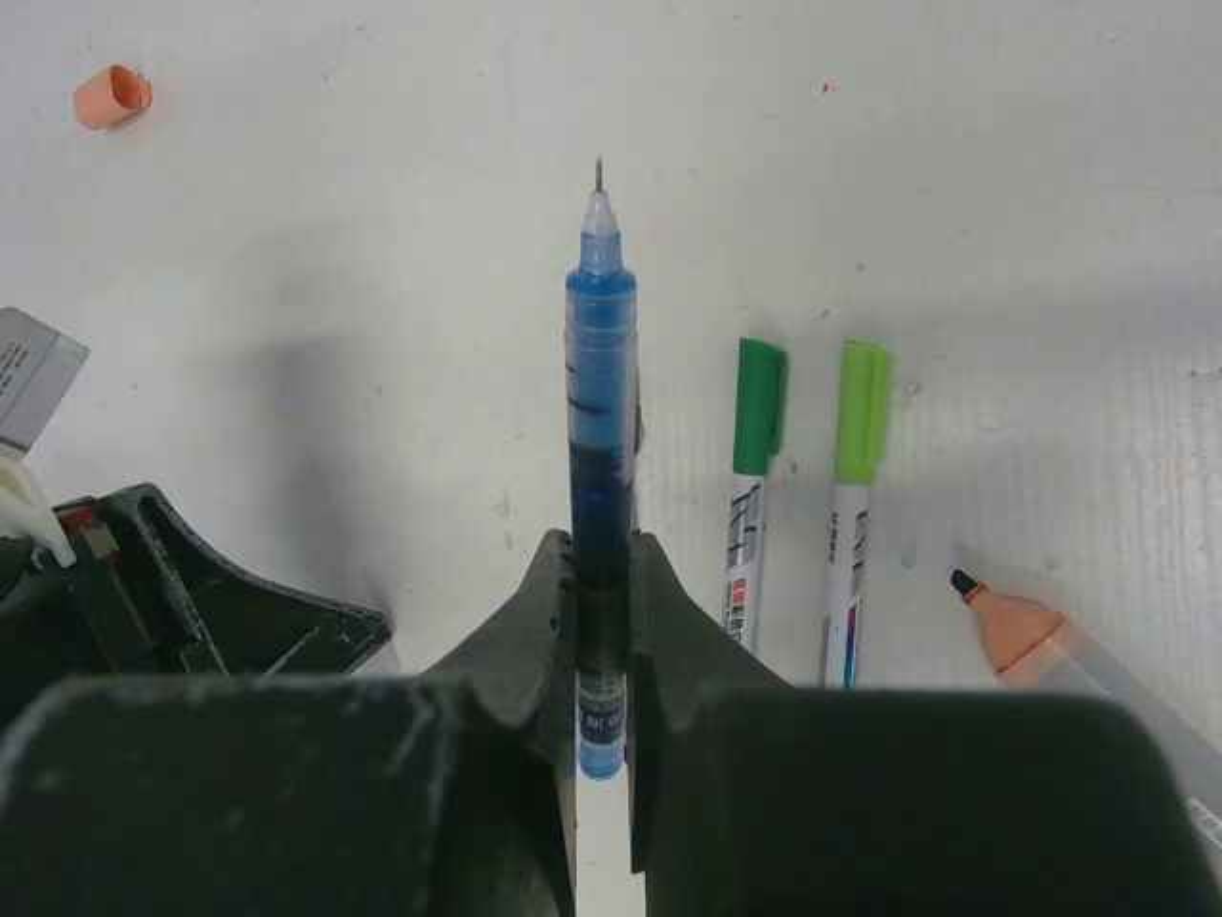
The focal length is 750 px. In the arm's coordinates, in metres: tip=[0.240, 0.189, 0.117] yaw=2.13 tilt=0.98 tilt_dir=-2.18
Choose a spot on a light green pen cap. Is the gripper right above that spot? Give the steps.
Light green pen cap: at (863, 362)
Where the gripper would land: (759, 519)
Gap right in the picture ~ 0.031 m
Gap up in the picture ~ 0.046 m
Picture right, in the arm's axes = (cos(yaw), sin(yaw)) = (cos(2.13), sin(2.13)) = (-0.531, 0.848)
Picture up, in the arm's axes = (-sin(yaw), cos(yaw)) = (-0.848, -0.531)
Move = gap right * picture right + gap up * picture up = 0.031 * (-0.531, 0.848) + 0.046 * (-0.848, -0.531) = (-0.055, 0.002) m
Target = tip + move = (0.240, 0.189) + (-0.055, 0.002) = (0.185, 0.191) m
Length of the move = sqrt((-0.055)**2 + 0.002**2) = 0.055 m
Lined up (within 0.02 m)? 0.055 >= 0.02, so no
